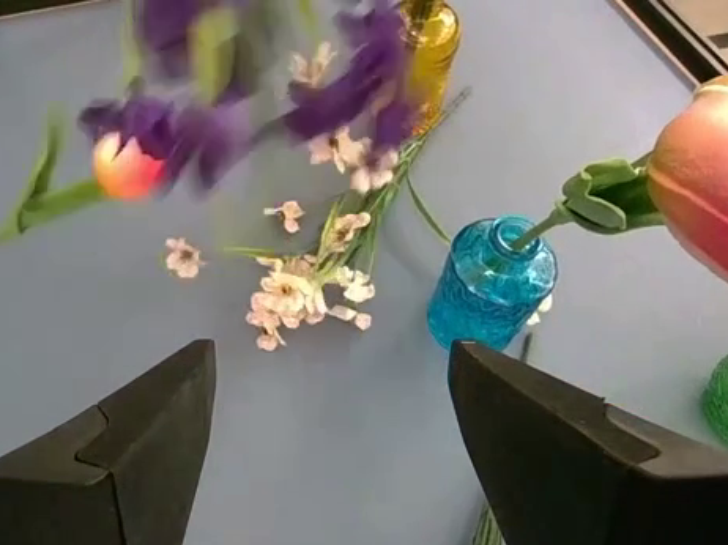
TCP lateral offset to the blue vase at 490,282 - right 3.9 inches
range to the loose white spray at 308,284 from gripper tips - 10.0 inches
the blue vase at 490,282 forward distance from tips along the approach axis - 7.1 inches
